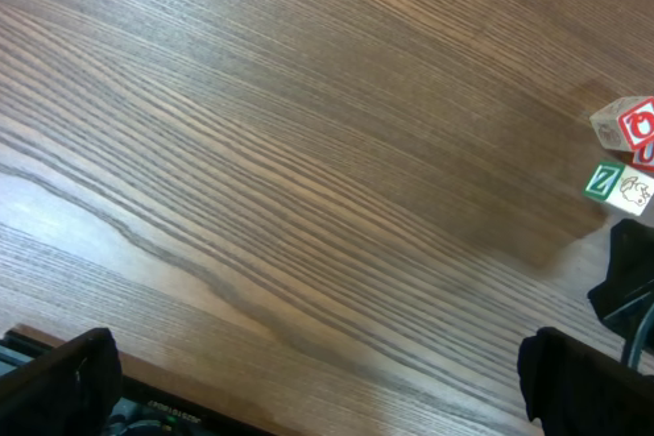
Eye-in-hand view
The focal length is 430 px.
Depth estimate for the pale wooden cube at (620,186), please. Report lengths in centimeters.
30.9 cm, roughly.
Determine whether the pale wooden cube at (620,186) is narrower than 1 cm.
No.
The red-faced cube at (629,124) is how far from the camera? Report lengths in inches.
About 11.8 in.
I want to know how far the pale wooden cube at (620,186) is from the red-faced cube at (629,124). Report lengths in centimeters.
Somewhere around 4.5 cm.
